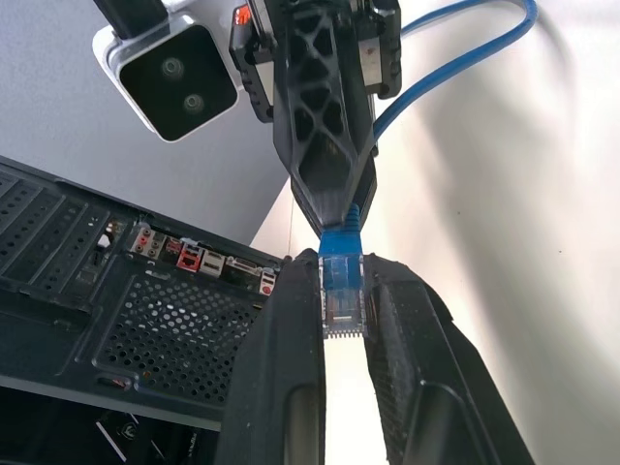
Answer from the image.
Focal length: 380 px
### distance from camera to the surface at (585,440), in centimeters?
11.9 centimeters

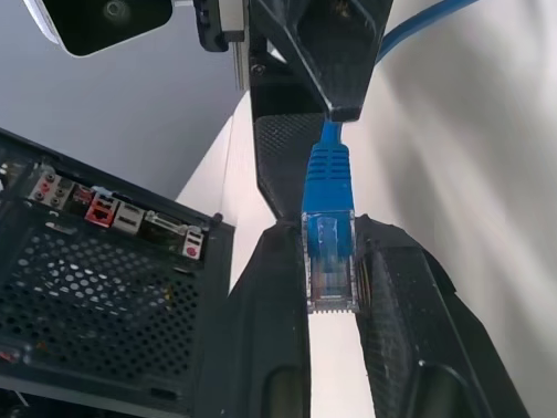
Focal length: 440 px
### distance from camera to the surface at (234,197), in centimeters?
47.7 centimeters

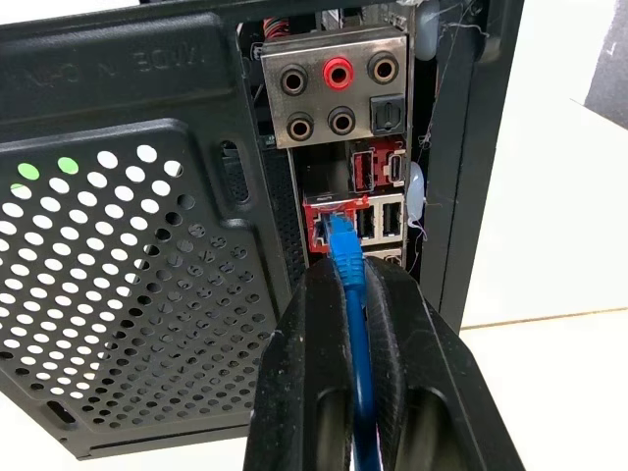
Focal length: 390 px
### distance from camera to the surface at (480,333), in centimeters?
22.4 centimeters

